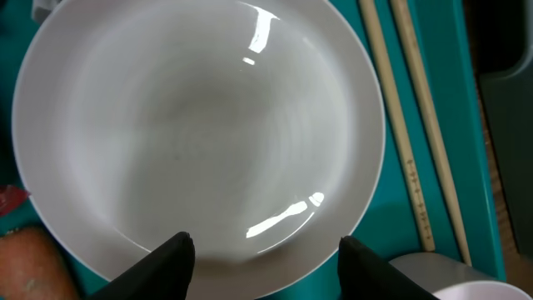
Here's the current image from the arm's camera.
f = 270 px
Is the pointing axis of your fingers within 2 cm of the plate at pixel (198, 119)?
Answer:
nope
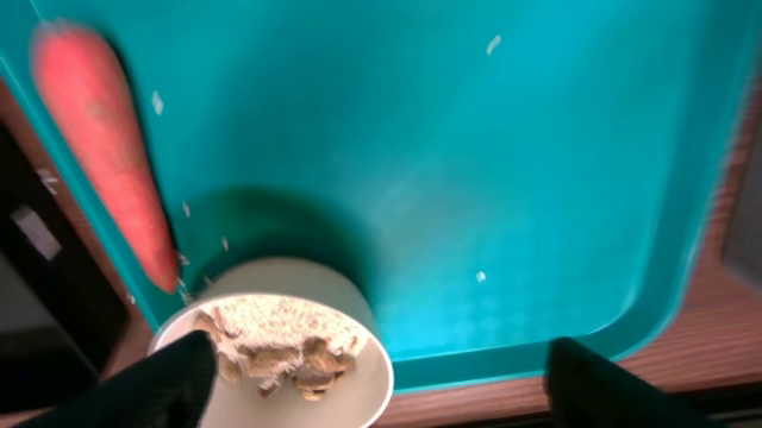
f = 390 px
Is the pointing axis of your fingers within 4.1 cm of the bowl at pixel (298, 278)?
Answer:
nope
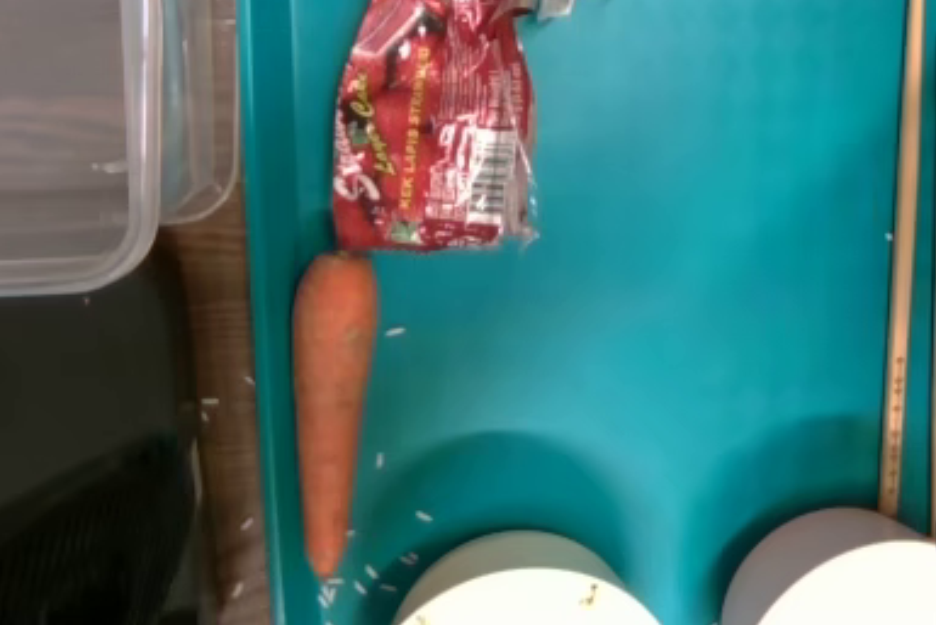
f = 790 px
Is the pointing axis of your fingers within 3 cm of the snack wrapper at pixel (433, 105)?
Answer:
nope
